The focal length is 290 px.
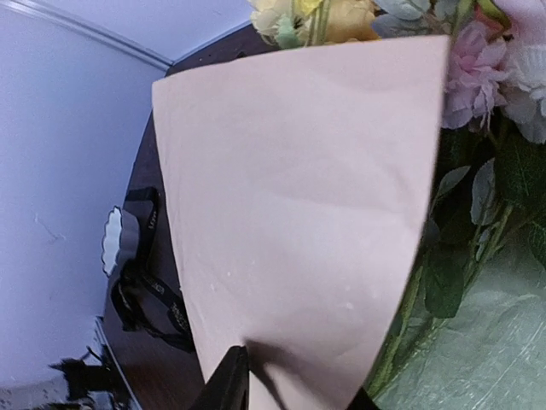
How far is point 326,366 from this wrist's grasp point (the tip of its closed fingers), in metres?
0.030

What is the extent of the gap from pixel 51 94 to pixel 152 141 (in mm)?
312

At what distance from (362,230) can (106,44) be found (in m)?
0.815

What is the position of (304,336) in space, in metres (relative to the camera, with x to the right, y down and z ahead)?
(0.007, 0.037, 0.074)

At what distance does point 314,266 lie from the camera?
0.236 feet

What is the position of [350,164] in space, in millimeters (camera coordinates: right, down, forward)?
(16, -9, 64)

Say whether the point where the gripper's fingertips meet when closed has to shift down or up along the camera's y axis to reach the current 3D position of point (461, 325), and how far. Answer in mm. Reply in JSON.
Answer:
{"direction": "down", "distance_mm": 21}

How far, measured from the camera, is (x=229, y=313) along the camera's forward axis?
0.110 m

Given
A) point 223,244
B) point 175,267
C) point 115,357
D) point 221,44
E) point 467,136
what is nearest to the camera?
point 223,244

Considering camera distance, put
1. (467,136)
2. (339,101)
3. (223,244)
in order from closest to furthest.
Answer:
(339,101) < (223,244) < (467,136)

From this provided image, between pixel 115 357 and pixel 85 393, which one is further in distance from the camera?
pixel 115 357

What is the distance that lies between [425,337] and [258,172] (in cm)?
15.3

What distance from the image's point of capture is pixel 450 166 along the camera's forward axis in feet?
0.445

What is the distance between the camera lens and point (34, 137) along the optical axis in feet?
1.658

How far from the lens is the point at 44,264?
552 mm

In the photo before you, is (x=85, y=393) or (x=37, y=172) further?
(x=37, y=172)

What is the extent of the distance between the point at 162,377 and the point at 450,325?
404 millimetres

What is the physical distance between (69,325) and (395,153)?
2.887 ft

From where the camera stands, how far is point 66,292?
59.8cm

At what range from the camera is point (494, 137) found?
5.24 inches

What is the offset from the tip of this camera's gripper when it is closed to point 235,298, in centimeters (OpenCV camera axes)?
(-1.8, -1.8, 1.3)

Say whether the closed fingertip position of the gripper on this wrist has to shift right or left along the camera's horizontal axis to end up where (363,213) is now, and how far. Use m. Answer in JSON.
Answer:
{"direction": "right", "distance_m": 0.017}

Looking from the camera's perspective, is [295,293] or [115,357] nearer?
[295,293]

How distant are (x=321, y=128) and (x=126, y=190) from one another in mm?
678

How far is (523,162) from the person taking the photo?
11.2 cm

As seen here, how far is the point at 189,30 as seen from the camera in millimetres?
513

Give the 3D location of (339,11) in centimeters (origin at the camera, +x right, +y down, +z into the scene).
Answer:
(3.6, -11.1, 14.0)
